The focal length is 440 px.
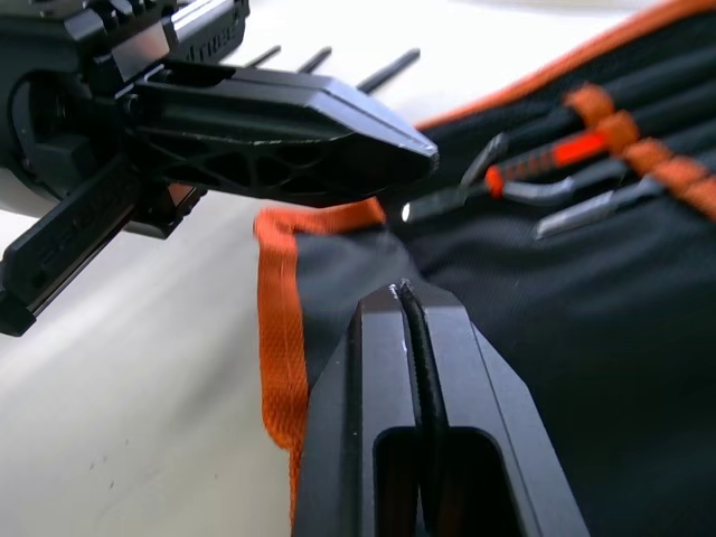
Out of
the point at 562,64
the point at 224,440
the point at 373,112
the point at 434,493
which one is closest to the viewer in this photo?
the point at 434,493

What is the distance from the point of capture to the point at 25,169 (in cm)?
10.6

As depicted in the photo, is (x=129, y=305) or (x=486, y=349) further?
(x=129, y=305)

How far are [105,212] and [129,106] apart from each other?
26 mm

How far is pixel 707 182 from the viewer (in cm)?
12.5

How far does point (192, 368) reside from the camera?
0.155m

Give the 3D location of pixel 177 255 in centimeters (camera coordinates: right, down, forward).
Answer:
(-8.3, -0.4, 20.5)

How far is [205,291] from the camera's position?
0.591 feet

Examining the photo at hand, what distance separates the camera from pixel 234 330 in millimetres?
160

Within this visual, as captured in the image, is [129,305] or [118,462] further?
[129,305]

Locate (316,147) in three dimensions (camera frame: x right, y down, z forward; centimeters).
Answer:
(-0.9, -2.6, 9.7)

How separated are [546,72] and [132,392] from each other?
0.661 ft

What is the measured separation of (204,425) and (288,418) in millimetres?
38

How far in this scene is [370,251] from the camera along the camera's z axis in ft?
0.512

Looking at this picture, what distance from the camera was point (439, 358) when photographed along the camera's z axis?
66mm

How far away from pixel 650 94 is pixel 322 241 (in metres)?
0.130

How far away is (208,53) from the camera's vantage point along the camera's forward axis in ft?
0.432

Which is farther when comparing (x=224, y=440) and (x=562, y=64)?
(x=562, y=64)

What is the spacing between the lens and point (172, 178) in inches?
4.35

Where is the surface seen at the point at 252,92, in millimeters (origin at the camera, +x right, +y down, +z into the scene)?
(-23, -39, 98)

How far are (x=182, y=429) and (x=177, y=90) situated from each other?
102 millimetres

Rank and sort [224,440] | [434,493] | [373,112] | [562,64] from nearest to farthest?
[434,493] → [373,112] → [224,440] → [562,64]

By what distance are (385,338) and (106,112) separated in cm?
8.1
